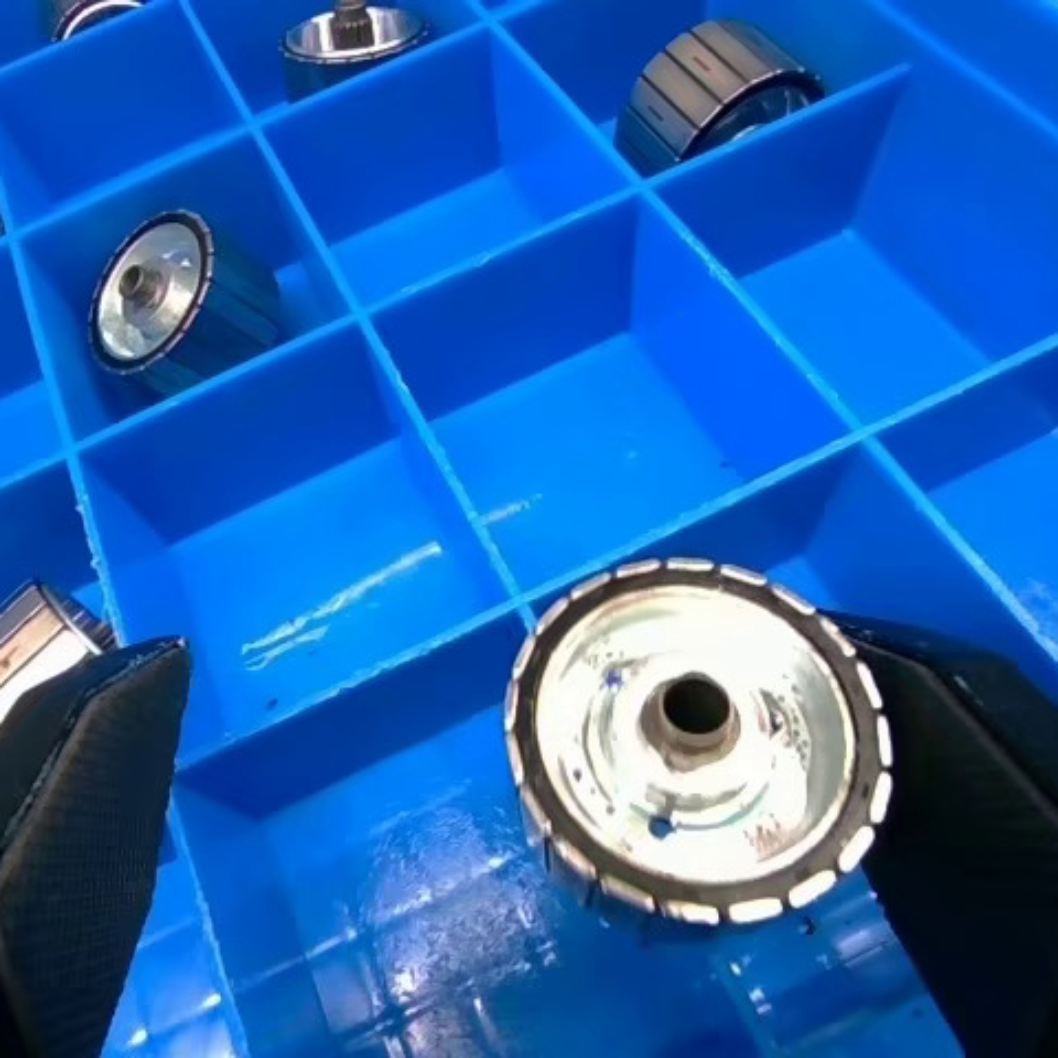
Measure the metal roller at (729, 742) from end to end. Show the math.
Physical size: about 3.4 cm
Opposite edges: (508, 742), (889, 742)
Apparent size = 889 - 508 = 381 px
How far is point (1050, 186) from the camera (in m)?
0.127
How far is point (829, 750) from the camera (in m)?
0.080
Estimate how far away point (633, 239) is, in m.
0.149
